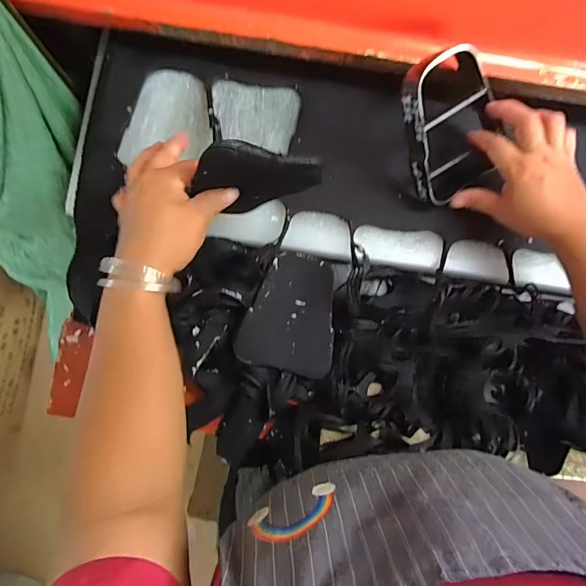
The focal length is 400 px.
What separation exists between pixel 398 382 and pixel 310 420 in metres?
0.11

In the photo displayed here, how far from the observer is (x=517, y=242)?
490mm

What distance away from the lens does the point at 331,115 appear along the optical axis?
0.48 meters

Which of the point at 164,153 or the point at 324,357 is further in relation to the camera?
the point at 324,357

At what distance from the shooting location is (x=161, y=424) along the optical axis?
328 mm

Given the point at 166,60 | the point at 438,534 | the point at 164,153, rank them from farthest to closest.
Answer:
the point at 166,60, the point at 164,153, the point at 438,534

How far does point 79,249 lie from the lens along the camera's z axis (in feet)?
1.52

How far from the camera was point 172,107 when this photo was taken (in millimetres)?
484

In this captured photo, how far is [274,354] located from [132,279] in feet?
0.60

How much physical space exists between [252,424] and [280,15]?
0.43m

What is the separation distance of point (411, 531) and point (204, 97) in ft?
1.59

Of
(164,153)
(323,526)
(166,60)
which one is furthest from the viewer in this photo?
(166,60)

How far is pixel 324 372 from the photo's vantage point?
0.45 meters

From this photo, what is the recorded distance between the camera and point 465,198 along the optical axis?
0.45m

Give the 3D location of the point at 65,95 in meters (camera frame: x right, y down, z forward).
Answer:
(-0.278, -0.242, 0.493)

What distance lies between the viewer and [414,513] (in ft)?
0.82

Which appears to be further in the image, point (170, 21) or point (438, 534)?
point (170, 21)

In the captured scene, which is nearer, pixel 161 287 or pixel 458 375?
pixel 161 287

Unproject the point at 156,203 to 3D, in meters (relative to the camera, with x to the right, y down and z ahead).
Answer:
(-0.107, -0.070, 0.316)

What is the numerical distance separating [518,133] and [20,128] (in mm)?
533

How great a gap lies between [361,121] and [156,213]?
11.27 inches

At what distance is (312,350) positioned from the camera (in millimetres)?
454

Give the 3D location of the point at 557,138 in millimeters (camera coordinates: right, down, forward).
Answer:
(265, -155, 405)
